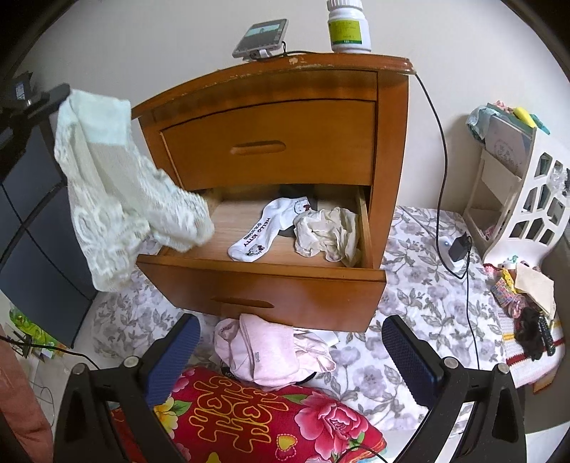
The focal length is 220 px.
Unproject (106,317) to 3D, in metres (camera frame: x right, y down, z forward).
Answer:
(-0.631, 0.229, 0.532)

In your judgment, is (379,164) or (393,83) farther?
(379,164)

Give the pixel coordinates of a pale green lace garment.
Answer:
(118,192)

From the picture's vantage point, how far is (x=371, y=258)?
11.32 inches

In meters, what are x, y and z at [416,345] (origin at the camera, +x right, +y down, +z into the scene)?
(0.057, 0.042, 0.078)

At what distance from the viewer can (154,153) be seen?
35.5 centimetres

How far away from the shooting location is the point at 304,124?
0.959 feet

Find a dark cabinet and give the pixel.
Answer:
(36, 199)

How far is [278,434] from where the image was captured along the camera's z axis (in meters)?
0.200

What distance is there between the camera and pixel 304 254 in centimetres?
39.0

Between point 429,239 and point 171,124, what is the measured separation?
745 mm

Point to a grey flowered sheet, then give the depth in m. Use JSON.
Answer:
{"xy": [420, 285], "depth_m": 0.492}

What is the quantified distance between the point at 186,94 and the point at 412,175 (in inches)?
27.75

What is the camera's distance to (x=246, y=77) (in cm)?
24.0

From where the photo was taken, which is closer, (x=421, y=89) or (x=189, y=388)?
(x=189, y=388)

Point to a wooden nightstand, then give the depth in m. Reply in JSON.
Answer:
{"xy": [271, 150], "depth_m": 0.338}

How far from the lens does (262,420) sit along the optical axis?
0.216 m

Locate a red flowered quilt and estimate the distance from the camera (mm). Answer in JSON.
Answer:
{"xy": [271, 420], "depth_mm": 217}

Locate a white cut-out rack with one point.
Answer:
(527, 214)

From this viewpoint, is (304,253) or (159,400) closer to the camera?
(159,400)

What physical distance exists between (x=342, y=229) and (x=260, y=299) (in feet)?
0.596

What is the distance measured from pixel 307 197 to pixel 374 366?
0.392m

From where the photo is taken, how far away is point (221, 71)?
220 millimetres
